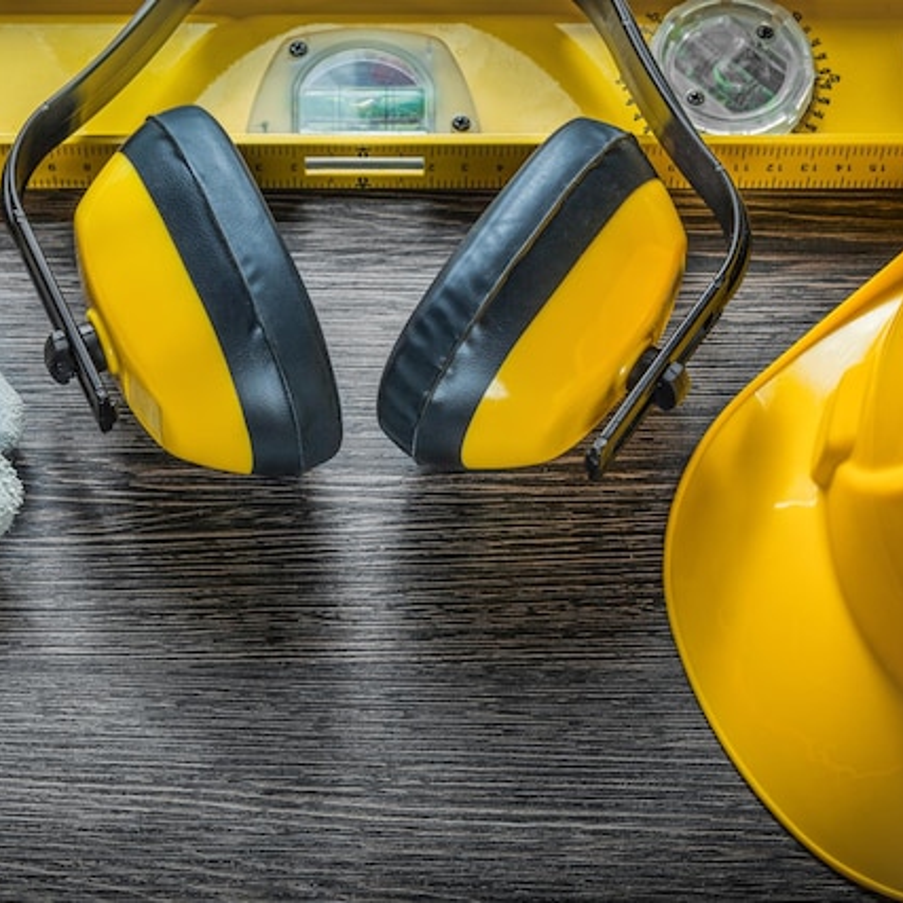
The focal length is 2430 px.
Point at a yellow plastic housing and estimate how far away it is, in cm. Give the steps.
Location: (157, 324)
Opposite edges: (98, 176), (216, 468)
Apparent size = √((216 − 98)² + (468 − 176)²) = 315 px
Physical size ≈ 8.5 cm
Distance = focal length × physical size ÷ apparent size = 2430 × 8.5 ÷ 315 = 65.6 cm
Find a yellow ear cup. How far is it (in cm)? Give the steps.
Location: (204, 303)
Opposite edges: (136, 134), (275, 472)
Apparent size = √((275 − 136)² + (472 − 134)²) = 365 px
Physical size ≈ 9.8 cm
Distance = focal length × physical size ÷ apparent size = 2430 × 9.8 ÷ 365 = 65.2 cm
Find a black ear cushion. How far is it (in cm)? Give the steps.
Location: (242, 288)
Opposite edges: (170, 111), (318, 462)
Apparent size = √((318 − 170)² + (462 − 111)²) = 381 px
Physical size ≈ 10.2 cm
Distance = focal length × physical size ÷ apparent size = 2430 × 10.2 ÷ 381 = 65.1 cm
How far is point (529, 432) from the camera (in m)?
0.662
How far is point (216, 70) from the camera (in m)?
0.769
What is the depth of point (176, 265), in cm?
64.6
